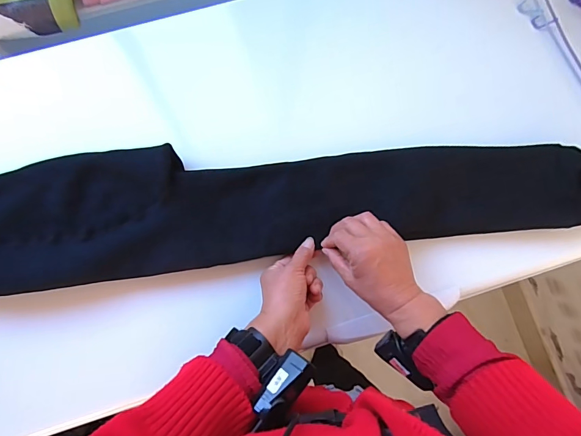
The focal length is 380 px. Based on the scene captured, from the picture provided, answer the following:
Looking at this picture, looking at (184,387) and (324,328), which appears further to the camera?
(324,328)

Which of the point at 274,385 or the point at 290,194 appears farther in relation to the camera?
the point at 290,194

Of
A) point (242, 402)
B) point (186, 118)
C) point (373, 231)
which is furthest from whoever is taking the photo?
point (186, 118)

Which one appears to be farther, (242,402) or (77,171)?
(77,171)

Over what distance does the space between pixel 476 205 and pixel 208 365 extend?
1.404 ft

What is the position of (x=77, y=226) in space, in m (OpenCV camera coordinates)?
(-0.295, 0.011, 0.507)

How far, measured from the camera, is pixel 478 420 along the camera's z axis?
0.376 meters

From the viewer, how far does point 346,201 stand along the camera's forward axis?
529 millimetres

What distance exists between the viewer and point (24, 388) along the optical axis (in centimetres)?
54.4

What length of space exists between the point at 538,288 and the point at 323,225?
1.087m

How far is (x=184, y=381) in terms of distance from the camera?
1.273 ft

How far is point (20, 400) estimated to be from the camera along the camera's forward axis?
53.7 centimetres

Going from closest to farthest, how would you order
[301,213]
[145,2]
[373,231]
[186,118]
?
1. [373,231]
2. [301,213]
3. [145,2]
4. [186,118]

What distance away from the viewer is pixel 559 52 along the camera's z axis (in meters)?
0.640

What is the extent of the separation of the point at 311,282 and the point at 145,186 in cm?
25.8

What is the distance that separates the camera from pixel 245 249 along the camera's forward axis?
516mm

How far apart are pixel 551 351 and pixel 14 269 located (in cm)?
151.2

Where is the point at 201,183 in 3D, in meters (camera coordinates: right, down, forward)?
(-0.125, -0.048, 0.521)

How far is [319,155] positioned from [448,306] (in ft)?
2.700

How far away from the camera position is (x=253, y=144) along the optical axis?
145.7 cm

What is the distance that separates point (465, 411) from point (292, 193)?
0.314 m

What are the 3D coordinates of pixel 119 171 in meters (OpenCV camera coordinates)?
(-0.238, -0.065, 0.510)

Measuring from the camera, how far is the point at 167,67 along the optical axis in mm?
1212
